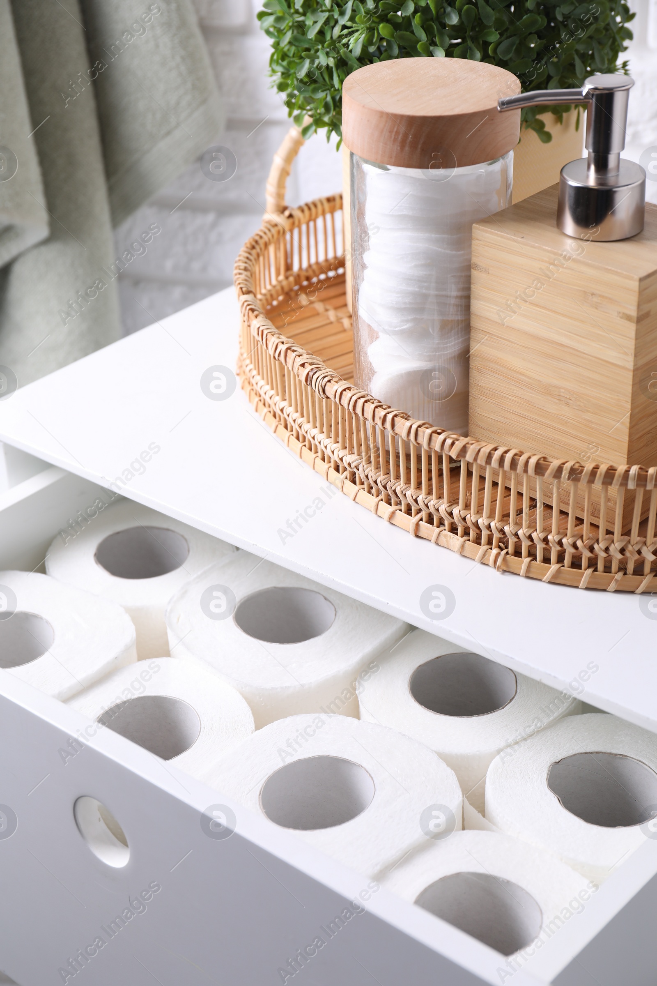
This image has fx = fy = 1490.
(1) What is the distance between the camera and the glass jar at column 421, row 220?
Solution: 73.7 centimeters
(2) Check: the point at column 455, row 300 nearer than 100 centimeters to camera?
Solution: yes
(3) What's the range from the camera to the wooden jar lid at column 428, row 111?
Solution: 71.3 centimeters
